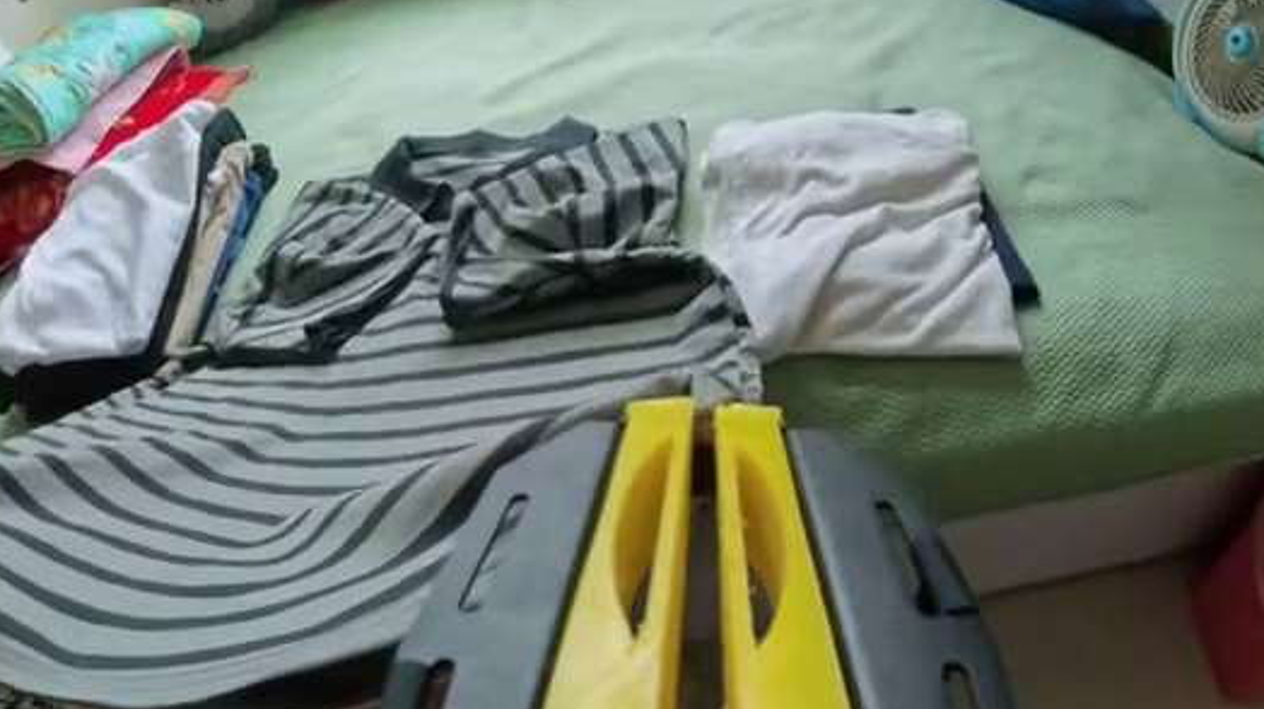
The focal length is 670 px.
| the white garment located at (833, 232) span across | 0.259 metres |
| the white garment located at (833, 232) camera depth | 0.550 metres |
